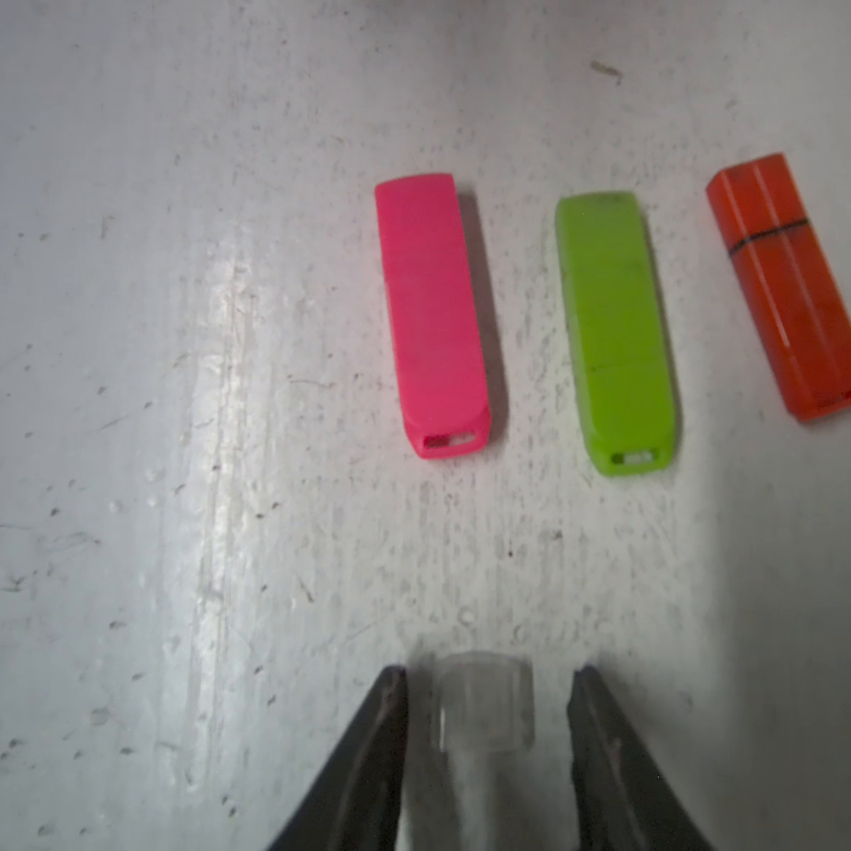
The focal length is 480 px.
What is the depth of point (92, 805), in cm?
9.4
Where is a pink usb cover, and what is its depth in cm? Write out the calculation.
Position in the image: (435, 332)
Edges: (391, 321), (474, 310)
Size in the image = √((474 - 391)² + (321 - 310)²) = 84 px
Physical size ≈ 1.7 cm
Distance = focal length · physical size / size in the image = 480 · 1.7 / 84 = 9.7 cm
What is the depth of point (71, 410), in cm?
10.4
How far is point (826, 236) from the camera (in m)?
0.111
